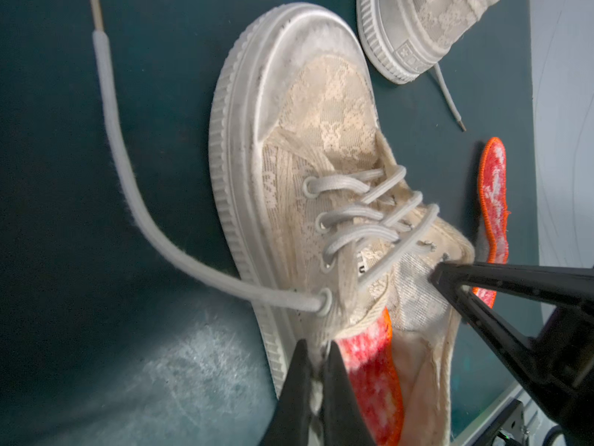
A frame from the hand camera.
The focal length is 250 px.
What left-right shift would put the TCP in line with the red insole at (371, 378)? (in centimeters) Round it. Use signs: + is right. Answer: 3
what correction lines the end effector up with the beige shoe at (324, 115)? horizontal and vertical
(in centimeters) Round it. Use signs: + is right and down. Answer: 0, -7
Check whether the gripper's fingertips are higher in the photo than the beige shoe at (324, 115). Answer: no
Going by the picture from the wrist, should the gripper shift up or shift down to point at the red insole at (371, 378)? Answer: down
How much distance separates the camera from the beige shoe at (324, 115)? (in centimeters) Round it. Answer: 13
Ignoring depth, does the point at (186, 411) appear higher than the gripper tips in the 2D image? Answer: no
